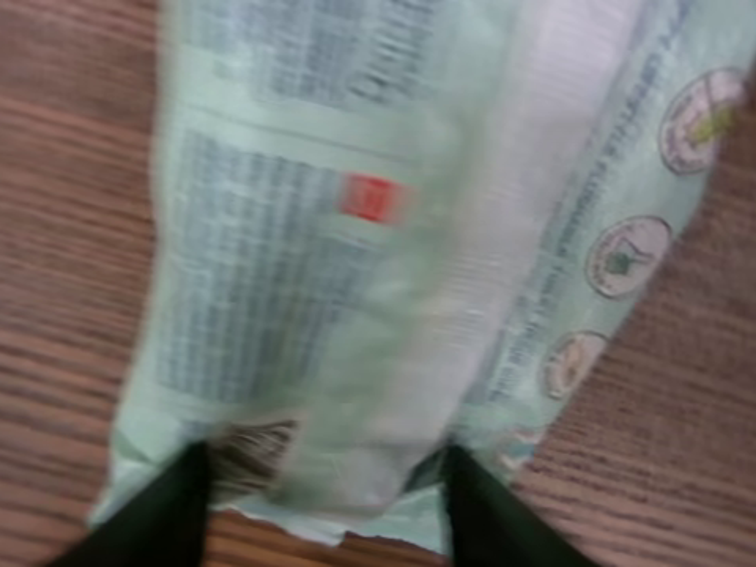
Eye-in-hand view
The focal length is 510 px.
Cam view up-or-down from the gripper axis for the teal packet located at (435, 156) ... up
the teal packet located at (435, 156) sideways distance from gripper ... right: 1.6 cm
